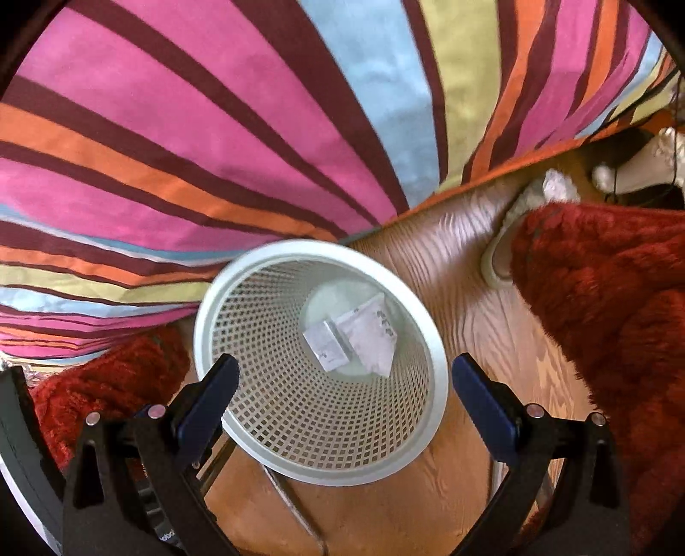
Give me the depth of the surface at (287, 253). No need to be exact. 8 inches
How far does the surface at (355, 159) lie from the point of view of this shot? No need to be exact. 5 inches
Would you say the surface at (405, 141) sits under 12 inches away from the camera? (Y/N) Y
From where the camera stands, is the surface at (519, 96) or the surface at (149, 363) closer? the surface at (519, 96)
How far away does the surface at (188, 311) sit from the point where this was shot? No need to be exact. 12 inches
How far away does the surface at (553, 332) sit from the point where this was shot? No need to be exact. 6 inches
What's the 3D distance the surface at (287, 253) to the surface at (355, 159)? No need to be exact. 4 inches
